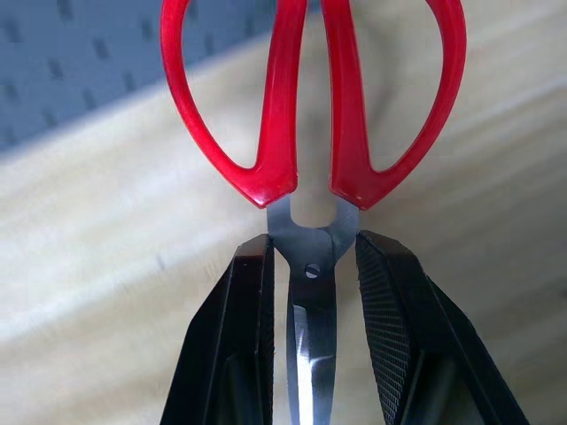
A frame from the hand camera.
Prompt: Tell which is farther away: pixel (410, 161) or pixel (220, 353).
Response: pixel (410, 161)

Prompt: How far is pixel (23, 342) beyond pixel (252, 272) as seen from the camera? (in millimetres) Roughly is fine.
Response: 84 millimeters

Prompt: Let me know the depth of pixel (109, 329). (in millimetres) Roughly is fine.
Response: 157 millimeters

Prompt: Find the depth of pixel (215, 150). (in millimetres) Roughly is fine.
Response: 92 millimeters

Prompt: how far is it pixel (23, 342) to pixel (410, 161)
(in millimetres) Roughly is fine.
Response: 183 millimeters

Prompt: Please compute the straight-line distance between pixel (109, 329) and pixel (285, 237). (in millimetres) Roughly is fine.
Response: 112 millimeters

Prompt: Looking at this photo, what's the depth of pixel (285, 237)? (in millimetres) Roughly is fine.
Response: 94 millimeters

Prompt: How far is pixel (220, 353) away from pixel (215, 150)? (in millimetres) Roughly is fine.
Response: 52 millimeters

